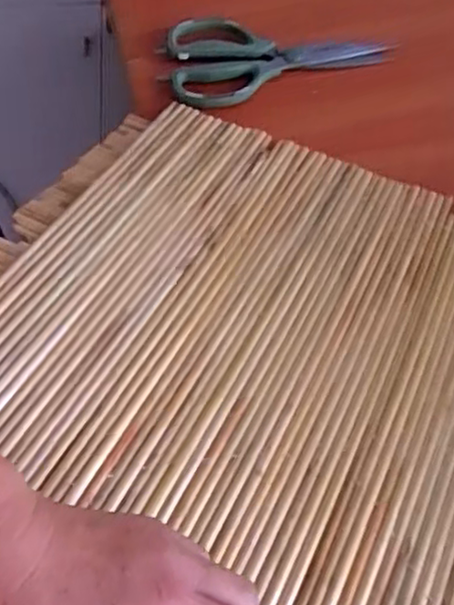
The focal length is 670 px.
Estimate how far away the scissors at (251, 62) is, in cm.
63.1
